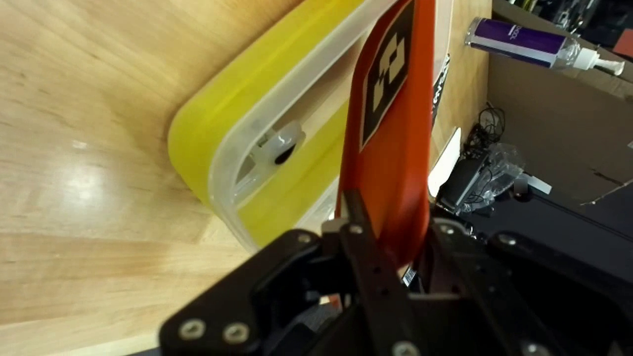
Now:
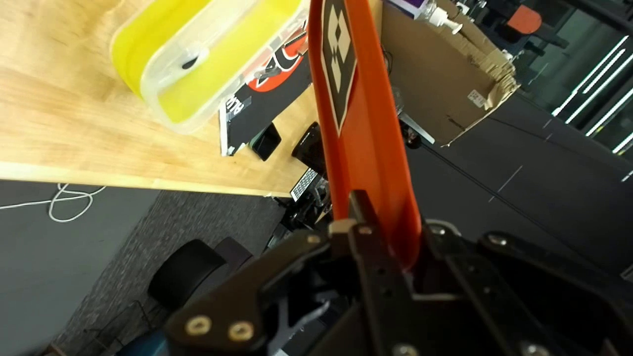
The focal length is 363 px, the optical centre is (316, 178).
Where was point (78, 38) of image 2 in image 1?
[161, 178]
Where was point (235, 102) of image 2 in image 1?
hidden
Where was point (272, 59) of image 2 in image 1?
hidden
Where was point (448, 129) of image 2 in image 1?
[593, 185]
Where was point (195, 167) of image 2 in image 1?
hidden
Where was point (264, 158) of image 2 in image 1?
hidden
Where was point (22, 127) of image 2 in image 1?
[99, 302]
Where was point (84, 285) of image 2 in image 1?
out of view
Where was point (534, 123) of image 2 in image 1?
out of view
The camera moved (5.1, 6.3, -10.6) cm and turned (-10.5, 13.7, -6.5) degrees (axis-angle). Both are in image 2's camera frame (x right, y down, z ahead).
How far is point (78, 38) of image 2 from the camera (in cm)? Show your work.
In image 1: (161, 178)
Lens distortion: small
Without the rotation = (161, 178) rotated by (10.5, -13.7, 6.5) degrees = (44, 79)
Disparity in y = 79 - 38 = 41 px
Pixels from centre = 79 - 178 = -99 px
Depth = (focal length * move down - pixels from centre * move ahead) / disparity = (363 * 6.3 - (-99) * (-10.6)) / 41 = (2286.9 - 1049.4) / 41 = 1237.5 / 41 = 30.2 cm
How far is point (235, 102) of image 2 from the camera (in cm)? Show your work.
In image 1: hidden, so can't triangulate
Depth ≈ 56.4 cm
